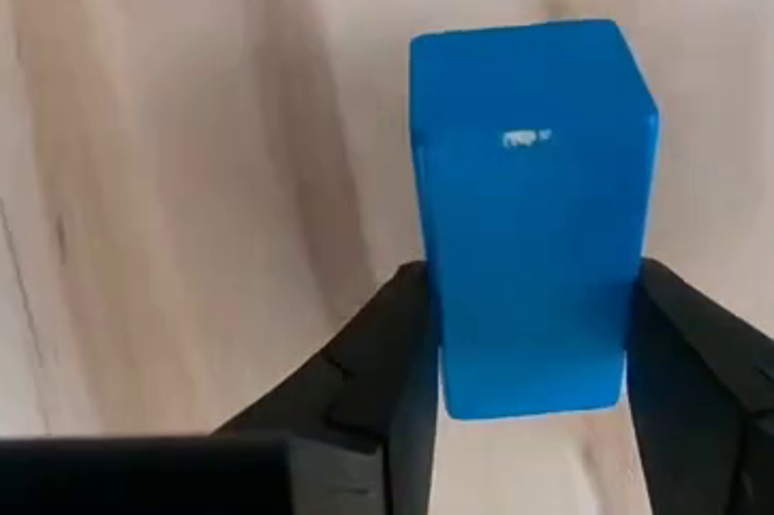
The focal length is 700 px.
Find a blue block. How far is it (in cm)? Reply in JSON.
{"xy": [533, 103], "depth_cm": 8.2}
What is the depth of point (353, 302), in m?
0.14
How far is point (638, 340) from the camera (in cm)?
8.0
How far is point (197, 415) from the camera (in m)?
0.14
